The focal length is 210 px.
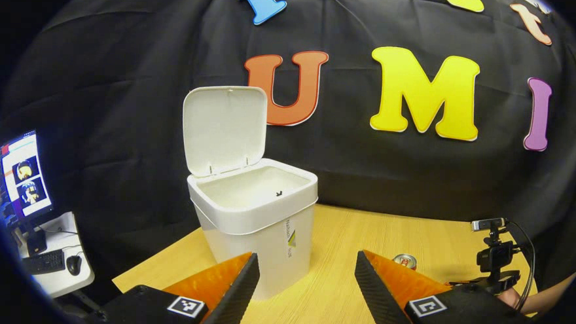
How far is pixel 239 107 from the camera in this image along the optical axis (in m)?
0.400

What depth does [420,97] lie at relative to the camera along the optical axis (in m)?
0.484

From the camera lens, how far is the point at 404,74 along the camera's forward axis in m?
0.484

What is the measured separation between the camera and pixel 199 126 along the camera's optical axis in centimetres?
35.4

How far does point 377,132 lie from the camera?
56.9 centimetres

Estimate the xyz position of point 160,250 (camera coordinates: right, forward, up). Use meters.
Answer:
(-0.633, 0.787, -0.464)

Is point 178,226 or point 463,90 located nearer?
point 463,90

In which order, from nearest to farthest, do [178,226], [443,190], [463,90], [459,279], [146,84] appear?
1. [459,279]
2. [463,90]
3. [443,190]
4. [146,84]
5. [178,226]

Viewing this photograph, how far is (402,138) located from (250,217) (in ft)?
1.633

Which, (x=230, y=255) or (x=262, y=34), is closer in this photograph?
(x=230, y=255)

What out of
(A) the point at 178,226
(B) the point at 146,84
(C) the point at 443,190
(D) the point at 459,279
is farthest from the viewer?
(A) the point at 178,226

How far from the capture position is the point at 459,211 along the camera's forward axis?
52.1 centimetres

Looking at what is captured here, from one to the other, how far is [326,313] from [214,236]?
27.5 cm

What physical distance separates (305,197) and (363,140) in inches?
13.80

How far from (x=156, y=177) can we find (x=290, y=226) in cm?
69.9

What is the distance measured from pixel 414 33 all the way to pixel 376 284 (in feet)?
2.308

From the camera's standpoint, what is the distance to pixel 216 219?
0.277m

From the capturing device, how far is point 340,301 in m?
0.330

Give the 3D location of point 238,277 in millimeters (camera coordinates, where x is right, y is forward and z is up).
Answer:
(-31, 103, -75)

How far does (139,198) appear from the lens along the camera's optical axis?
2.339ft

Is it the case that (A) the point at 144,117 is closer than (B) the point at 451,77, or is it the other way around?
(B) the point at 451,77

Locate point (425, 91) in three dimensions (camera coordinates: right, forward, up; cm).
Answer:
(38.2, 47.3, 23.7)

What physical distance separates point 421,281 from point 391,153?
55.2cm
